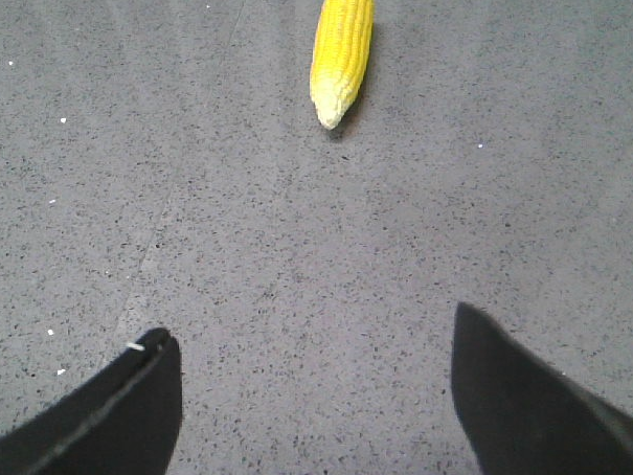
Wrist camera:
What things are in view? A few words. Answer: Yellow corn, speckled grey surface, two dark gripper fingers
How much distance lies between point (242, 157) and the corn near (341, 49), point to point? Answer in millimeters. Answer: about 119 millimeters
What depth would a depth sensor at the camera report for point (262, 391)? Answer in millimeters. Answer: about 277 millimeters
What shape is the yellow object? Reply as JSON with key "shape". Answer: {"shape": "long and tapered"}
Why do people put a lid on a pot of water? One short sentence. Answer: A lid traps heat so the water boils faster.
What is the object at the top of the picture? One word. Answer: Corn
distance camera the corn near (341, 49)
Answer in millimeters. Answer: about 409 millimeters
